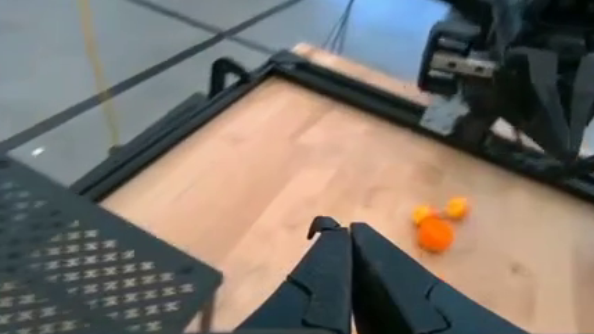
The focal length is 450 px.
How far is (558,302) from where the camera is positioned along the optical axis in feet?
1.692

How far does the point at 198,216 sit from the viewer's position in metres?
0.521

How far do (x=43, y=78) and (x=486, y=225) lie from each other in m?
2.270

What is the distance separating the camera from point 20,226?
30.0 centimetres

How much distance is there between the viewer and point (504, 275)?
21.11 inches

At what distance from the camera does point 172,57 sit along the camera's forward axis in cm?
261.0

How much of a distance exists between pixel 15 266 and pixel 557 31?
0.393m

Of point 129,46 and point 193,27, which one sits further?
point 193,27

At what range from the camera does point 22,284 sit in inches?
10.50

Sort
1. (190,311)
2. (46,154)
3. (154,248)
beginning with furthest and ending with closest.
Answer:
(46,154), (154,248), (190,311)

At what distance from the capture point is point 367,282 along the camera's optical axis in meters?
0.083

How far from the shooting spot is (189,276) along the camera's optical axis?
11.55 inches

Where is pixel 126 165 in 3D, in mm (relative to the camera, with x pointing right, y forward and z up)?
(-205, 544, 2)

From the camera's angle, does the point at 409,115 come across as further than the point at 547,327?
Yes

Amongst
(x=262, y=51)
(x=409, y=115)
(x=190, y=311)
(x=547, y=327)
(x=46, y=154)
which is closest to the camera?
(x=190, y=311)

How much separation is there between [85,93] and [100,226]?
211.4 centimetres

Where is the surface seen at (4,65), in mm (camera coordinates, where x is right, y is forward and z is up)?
(-1461, 2239, 507)

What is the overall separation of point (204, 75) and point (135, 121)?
1.942 ft

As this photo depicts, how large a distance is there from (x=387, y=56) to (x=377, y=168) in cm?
262.6

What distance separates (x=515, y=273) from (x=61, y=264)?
1.612 feet

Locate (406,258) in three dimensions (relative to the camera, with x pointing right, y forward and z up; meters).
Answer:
(0.020, 0.084, -0.017)

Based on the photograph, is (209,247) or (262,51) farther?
(262,51)

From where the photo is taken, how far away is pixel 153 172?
0.566 metres
